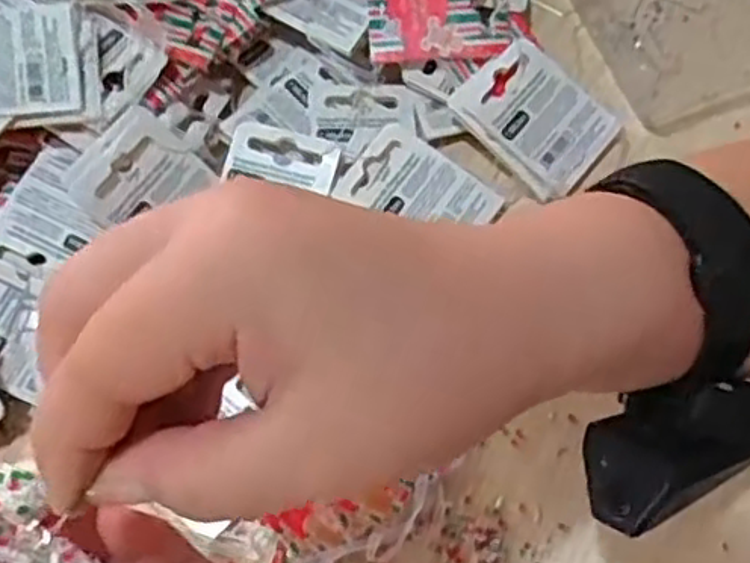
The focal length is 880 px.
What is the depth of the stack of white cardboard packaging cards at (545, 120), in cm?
37.5
